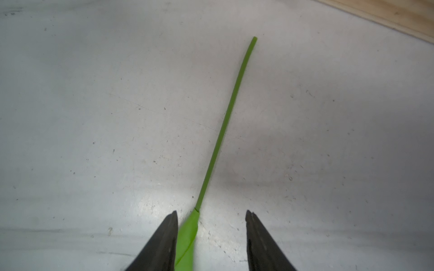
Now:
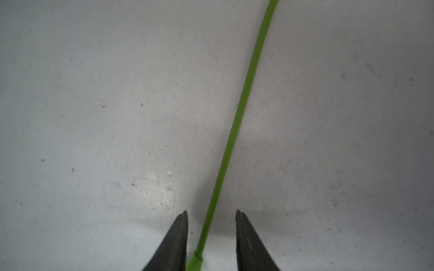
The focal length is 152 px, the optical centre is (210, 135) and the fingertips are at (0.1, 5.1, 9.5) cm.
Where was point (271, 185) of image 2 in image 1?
[248, 164]
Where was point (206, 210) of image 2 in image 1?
[203, 181]
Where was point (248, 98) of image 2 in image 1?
[233, 108]
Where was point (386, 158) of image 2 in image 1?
[321, 149]
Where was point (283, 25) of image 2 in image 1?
[255, 65]
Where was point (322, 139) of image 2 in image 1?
[280, 135]
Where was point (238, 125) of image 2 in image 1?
[226, 124]
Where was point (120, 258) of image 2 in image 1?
[141, 215]
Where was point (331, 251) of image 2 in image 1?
[289, 212]
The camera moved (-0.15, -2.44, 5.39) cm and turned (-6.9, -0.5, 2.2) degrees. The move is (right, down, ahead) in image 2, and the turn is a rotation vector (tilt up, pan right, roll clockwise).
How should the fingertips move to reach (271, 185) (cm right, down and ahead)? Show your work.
Match in image 1: (248, 164)
Lens distortion: small
Without the rotation = (248, 164) rotated by (6.9, 0.5, -2.2) degrees = (250, 144)
Shift in y = 144 - 185 = -41 px
Pixels from centre = 144 - 135 = 9 px
Depth = (focal length × move down - pixels from centre × move ahead) / shift = (152 × (-2.44) - 9 × 5.39) / (-41) = (-370.88 - 48.51) / (-41) = -419.39 / (-41) = 10.2 cm
Right of the camera ≈ 4.1 cm
Down from the camera ≈ 3.1 cm
Offset = (right, down, depth) - fingertips = (4.1, 3.1, 10.2) - (0.1, 5.1, 9.5) = (4.0, -2.0, 0.7) cm
Between the fingers? no
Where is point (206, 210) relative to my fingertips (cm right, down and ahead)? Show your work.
Match in image 1: (203, 181)
Lens distortion: small
Without the rotation = (203, 181) rotated by (6.9, 0.5, -2.2) degrees = (206, 162)
Shift in y = 162 - 210 = -48 px
Pixels from centre = 162 - 135 = 27 px
Depth = (focal length × move down - pixels from centre × move ahead) / shift = (152 × (-2.44) - 27 × 5.39) / (-48) = (-370.88 - 145.53) / (-48) = -516.41 / (-48) = 10.8 cm
Right of the camera ≈ -0.3 cm
Down from the camera ≈ 4.9 cm
Offset = (right, down, depth) - fingertips = (-0.3, 4.9, 10.8) - (0.1, 5.1, 9.5) = (-0.4, -0.2, 1.3) cm
Between the fingers? maybe
